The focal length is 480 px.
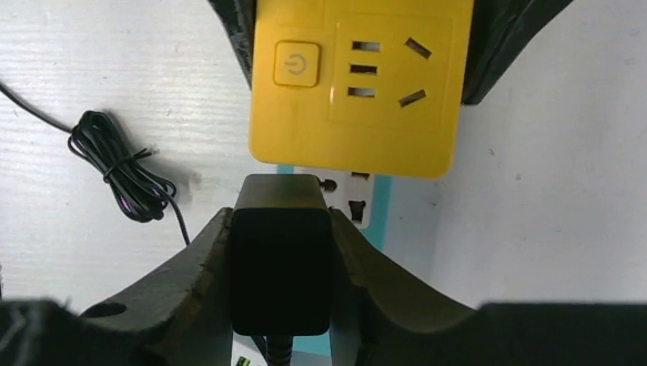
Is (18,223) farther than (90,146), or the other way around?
(18,223)

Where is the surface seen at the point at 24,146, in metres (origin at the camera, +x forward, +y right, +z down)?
(0.234, -0.154, -0.018)

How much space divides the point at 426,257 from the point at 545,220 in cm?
5.4

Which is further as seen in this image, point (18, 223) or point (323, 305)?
point (18, 223)

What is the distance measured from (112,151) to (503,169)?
17.7 centimetres

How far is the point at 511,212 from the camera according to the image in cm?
22.0

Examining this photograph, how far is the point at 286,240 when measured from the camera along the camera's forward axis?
0.12 metres

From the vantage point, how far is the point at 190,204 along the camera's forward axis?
0.759 ft

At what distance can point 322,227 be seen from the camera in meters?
0.12

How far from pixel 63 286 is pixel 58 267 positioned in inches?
0.43

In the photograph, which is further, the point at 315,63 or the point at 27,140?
the point at 27,140

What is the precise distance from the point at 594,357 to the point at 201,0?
21.4 cm

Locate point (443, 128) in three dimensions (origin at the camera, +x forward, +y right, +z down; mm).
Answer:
(125, 30, -14)

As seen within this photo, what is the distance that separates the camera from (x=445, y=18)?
119 millimetres

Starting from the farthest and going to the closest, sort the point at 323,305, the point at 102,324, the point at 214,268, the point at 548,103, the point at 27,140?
the point at 27,140
the point at 548,103
the point at 323,305
the point at 214,268
the point at 102,324

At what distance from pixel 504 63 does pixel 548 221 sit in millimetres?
119

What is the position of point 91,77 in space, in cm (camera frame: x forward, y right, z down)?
(22.3, -11.3, -5.2)

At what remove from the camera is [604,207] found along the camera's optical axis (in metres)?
0.22

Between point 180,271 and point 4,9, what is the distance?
208 millimetres

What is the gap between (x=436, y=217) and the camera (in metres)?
0.22

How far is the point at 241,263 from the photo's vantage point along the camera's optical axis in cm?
11.9

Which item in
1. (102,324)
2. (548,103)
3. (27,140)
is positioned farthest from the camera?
(27,140)

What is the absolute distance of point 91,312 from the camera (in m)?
0.07
